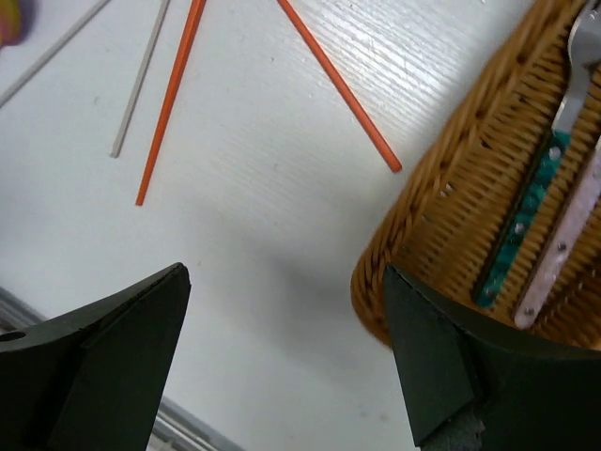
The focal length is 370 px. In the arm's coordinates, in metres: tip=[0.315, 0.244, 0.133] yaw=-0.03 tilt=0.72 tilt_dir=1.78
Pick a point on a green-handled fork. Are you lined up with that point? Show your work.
Green-handled fork: at (522, 230)
Where the gripper would land if lowered straight down: (325, 223)
Gap right in the image ≈ 0.122 m
Gap up in the image ≈ 0.004 m
Image right, in the arm's axes = (cos(yaw), sin(yaw)) = (cos(-0.03), sin(-0.03)) = (1.000, -0.030)
Image up, in the arm's axes = (-sin(yaw), cos(yaw)) = (0.030, 1.000)
Move = gap right × image right + gap up × image up = 0.122 × (1.000, -0.030) + 0.004 × (0.030, 1.000) = (0.122, 0.000) m
Target = tip + move = (0.315, 0.244) + (0.122, 0.000) = (0.437, 0.244) m
Distance to move = √(0.122² + 0.000²) = 0.122 m
Lined up (within 0.02 m)? 0.122 ≥ 0.02, so no
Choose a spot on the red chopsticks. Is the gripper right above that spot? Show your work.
Red chopsticks: at (166, 108)
Where the gripper would land if lowered straight down: (325, 223)
Gap right in the image ≈ -0.115 m
Gap up in the image ≈ 0.081 m
Image right, in the arm's axes = (cos(yaw), sin(yaw)) = (cos(-0.03), sin(-0.03)) = (1.000, -0.030)
Image up, in the arm's axes = (-sin(yaw), cos(yaw)) = (0.030, 1.000)
Move = gap right × image right + gap up × image up = -0.115 × (1.000, -0.030) + 0.081 × (0.030, 1.000) = (-0.113, 0.084) m
Target = tip + move = (0.315, 0.244) + (-0.113, 0.084) = (0.202, 0.328) m
Distance to move = √((-0.113)² + 0.084²) = 0.141 m
Lined up (within 0.02 m)? 0.141 ≥ 0.02, so no
